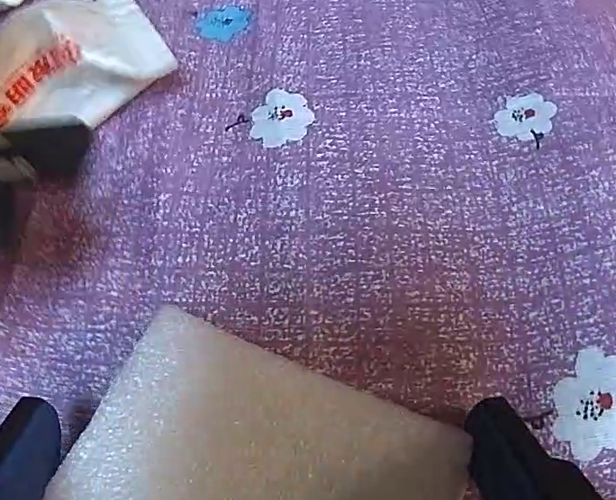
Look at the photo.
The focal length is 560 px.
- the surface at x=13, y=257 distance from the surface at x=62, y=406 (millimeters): 52
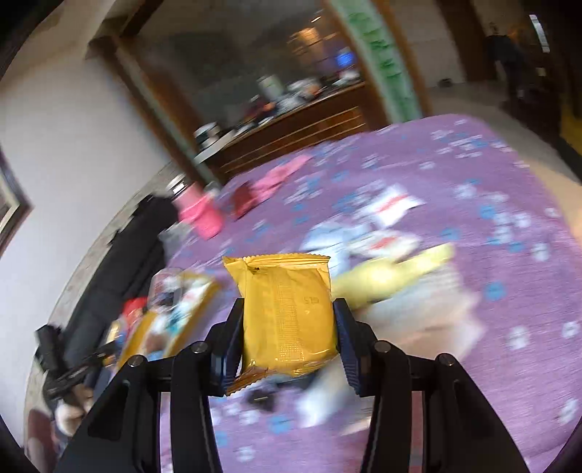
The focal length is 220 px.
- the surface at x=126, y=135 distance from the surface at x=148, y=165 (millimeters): 365
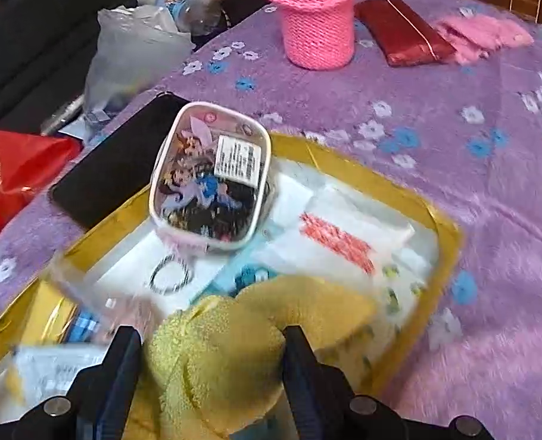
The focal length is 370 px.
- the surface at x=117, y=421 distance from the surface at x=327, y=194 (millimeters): 181
